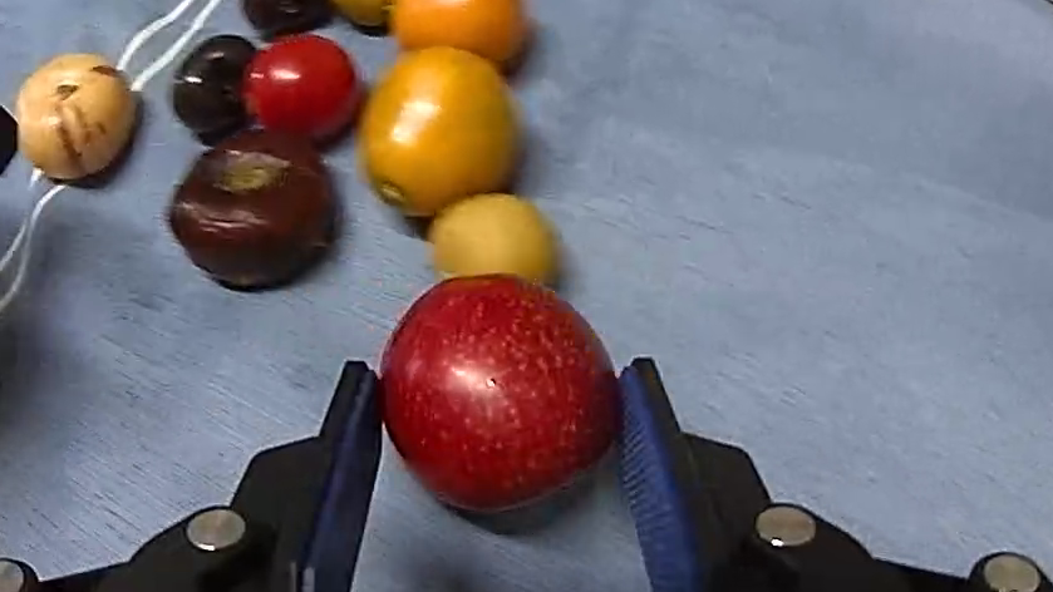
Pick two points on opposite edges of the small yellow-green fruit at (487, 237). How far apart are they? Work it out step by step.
Real size ~ 2.8 cm
Opposite edges: (428, 232), (558, 244)
Size in pixels = sqrt((558 - 428)**2 + (244 - 232)**2) = 131 px
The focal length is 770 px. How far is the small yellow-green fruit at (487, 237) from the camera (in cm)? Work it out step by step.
Distance from the camera = focal length * real size / size in pixels = 770 * 2.8 / 131 = 16.5 cm
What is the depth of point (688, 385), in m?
0.15
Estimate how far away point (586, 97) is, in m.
0.20
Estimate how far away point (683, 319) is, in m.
0.16
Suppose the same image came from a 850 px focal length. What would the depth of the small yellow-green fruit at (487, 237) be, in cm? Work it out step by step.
Distance from the camera = focal length * real size / size in pixels = 850 * 2.8 / 131 = 18.2 cm
